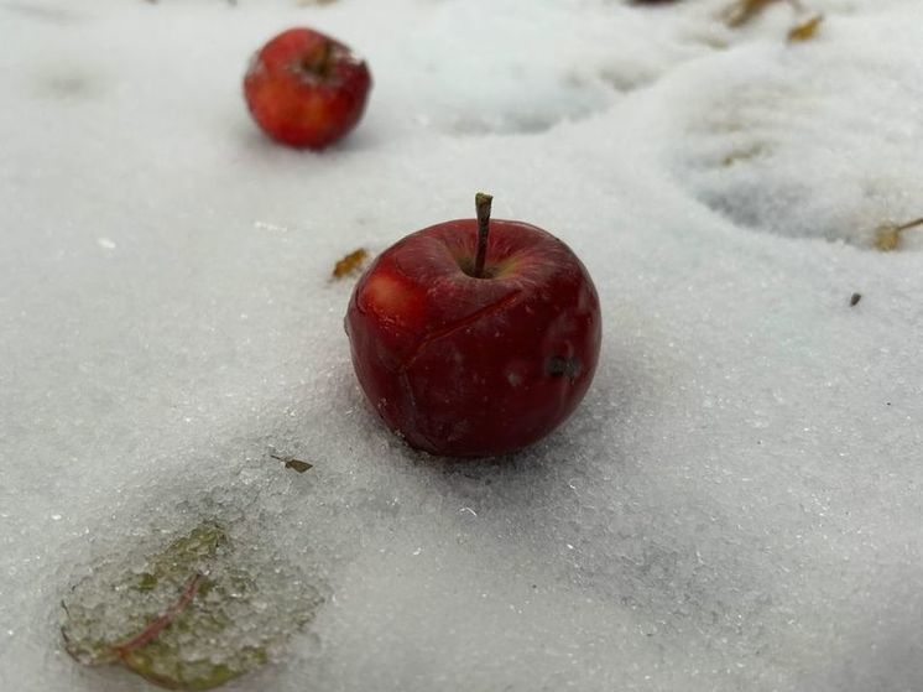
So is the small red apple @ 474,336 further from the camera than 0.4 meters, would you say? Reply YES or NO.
NO
